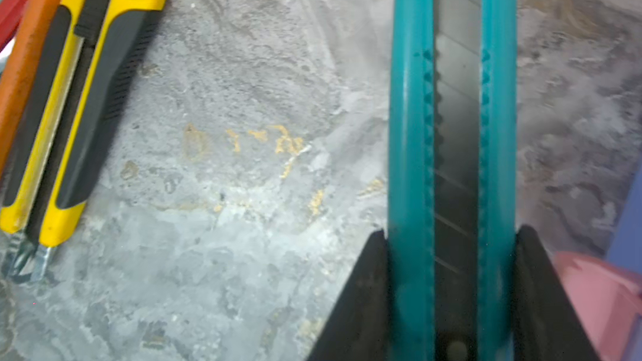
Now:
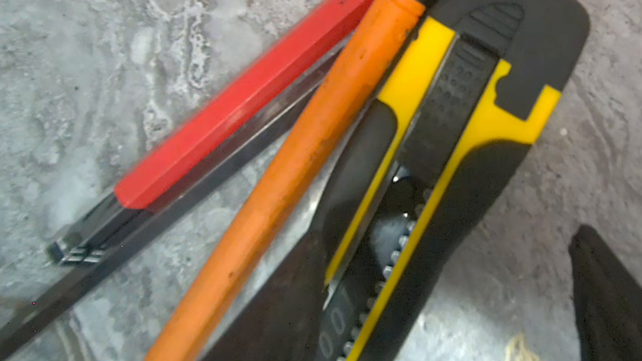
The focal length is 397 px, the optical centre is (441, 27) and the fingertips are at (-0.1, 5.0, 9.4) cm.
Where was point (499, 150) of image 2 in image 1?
[131, 16]
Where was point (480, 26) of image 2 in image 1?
out of view
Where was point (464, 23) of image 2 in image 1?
out of view
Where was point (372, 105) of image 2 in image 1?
[57, 8]
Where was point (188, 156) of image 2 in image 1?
out of view
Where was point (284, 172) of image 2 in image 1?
[16, 59]
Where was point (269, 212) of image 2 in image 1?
[14, 85]
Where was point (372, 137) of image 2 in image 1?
[60, 26]
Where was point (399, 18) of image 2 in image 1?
out of view
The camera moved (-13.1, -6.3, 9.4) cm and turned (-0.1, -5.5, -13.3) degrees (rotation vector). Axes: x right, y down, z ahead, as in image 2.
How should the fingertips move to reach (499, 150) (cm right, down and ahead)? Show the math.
In image 1: (131, 16)
Lens distortion: small
Corrected for the turn = (131, 16) rotated by (0.1, 5.5, 13.3) degrees = (198, -46)
Disparity in x = 198 − 499 = -301 px
Pixels from centre = 198 − 441 = -243 px
Depth = (focal length × move right − pixels from centre × move ahead) ÷ disparity = (397 × (-13.1) − (-243) × 9.4) ÷ (-301) = (-5200.7 − (-2284.2)) ÷ (-301) = -2916.5 ÷ (-301) = 9.7 cm
Right of the camera ≈ 1.4 cm
Down from the camera ≈ 2.8 cm
From the fingertips = (right, down, depth) − fingertips = (1.4, 2.8, 9.7) − (-0.1, 5.0, 9.4) = (1.5, -2.2, 0.3) cm
Is that point where the fingertips would close? no
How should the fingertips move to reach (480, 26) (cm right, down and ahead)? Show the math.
In image 1: out of view, so can't triangulate
Depth by eye ≈ 9.6 cm
Right of the camera = (x − centre x) × depth ÷ focal length = (480 − 441) × 9.6 ÷ 397 = 0.9 cm
Down from the camera = (y − centre y) × depth ÷ focal length = (26 − 27) × 9.6 ÷ 397 = 0.0 cm
From the fingertips = (right, down, depth) − fingertips = (0.9, 0.0, 9.6) − (-0.1, 5.0, 9.4) = (1.0, -5.0, 0.2) cm
Is that point where the fingertips would close? no
